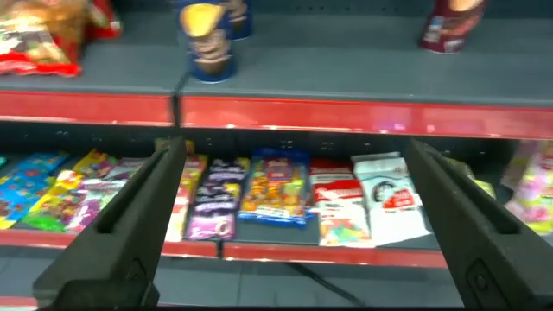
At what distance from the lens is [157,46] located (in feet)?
1.496

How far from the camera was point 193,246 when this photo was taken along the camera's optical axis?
0.648 m

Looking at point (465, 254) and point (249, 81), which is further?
point (249, 81)

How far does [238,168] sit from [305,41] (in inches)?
15.87

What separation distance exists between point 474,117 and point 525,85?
0.096 meters

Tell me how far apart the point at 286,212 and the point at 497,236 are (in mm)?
604

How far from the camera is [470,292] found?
0.083m

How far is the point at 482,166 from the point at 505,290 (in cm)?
91.4

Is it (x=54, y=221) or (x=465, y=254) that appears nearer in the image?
(x=465, y=254)

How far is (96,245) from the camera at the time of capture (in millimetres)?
72

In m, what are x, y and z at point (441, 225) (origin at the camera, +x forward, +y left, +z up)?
(0.100, -0.058, -0.023)

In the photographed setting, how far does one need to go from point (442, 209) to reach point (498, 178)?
884 millimetres

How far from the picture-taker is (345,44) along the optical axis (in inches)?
18.13

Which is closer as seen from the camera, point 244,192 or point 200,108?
point 200,108

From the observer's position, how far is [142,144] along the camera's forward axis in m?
0.850

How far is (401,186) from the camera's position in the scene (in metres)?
0.706

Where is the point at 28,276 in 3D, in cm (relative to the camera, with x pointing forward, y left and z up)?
(97.9, 85.9, -39.6)

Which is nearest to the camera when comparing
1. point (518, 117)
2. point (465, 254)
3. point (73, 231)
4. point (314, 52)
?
point (465, 254)

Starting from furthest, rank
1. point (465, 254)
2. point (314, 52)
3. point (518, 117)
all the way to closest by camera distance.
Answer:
point (314, 52)
point (518, 117)
point (465, 254)

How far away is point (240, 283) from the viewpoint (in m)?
0.969

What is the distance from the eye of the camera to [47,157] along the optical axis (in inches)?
32.01

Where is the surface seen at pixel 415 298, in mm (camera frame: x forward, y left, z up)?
(950, -468, -461)

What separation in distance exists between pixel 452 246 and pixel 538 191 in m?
0.736
